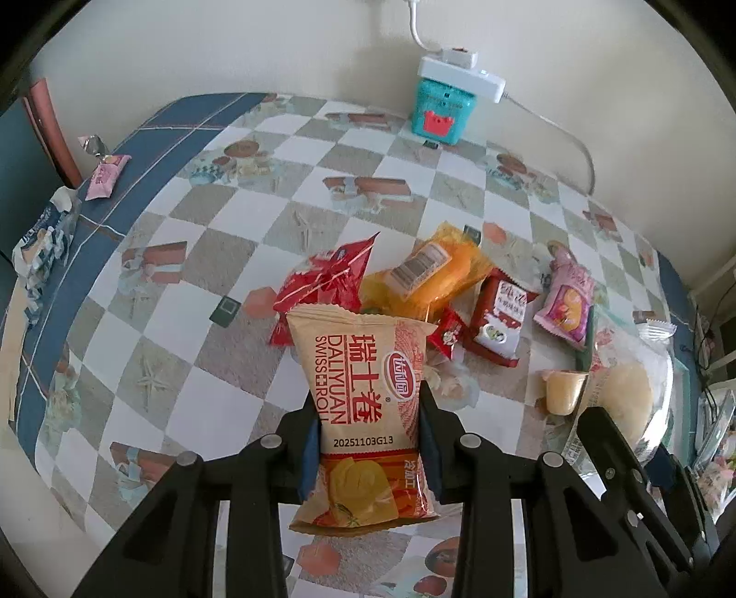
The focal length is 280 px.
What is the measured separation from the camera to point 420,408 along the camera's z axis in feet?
0.33

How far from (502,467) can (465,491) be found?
0.48 inches

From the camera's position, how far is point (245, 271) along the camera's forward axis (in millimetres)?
231

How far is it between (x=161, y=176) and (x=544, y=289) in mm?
500

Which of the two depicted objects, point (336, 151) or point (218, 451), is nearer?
point (218, 451)

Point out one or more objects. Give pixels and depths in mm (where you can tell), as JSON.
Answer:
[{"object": "red packet", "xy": [329, 283], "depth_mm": 191}, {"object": "crumpled blue-white wrapper", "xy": [44, 239]}, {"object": "swiss roll packet", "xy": [364, 414], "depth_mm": 96}]

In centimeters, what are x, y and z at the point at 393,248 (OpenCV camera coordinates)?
(2.5, -6.2, 25.7)

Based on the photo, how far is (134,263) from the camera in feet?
0.72

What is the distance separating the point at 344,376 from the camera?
101 millimetres

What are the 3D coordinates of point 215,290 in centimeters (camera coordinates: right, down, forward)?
(-13.1, -2.2, 22.0)

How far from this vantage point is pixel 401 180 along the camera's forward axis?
0.30 m

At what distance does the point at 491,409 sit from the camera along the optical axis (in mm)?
204

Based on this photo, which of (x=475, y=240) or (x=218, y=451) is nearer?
(x=218, y=451)

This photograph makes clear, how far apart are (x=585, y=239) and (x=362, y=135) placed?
35.6cm

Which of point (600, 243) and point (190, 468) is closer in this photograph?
point (190, 468)

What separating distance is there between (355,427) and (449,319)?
0.14 metres

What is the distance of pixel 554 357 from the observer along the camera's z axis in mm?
228

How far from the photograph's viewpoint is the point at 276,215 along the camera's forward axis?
0.852 feet
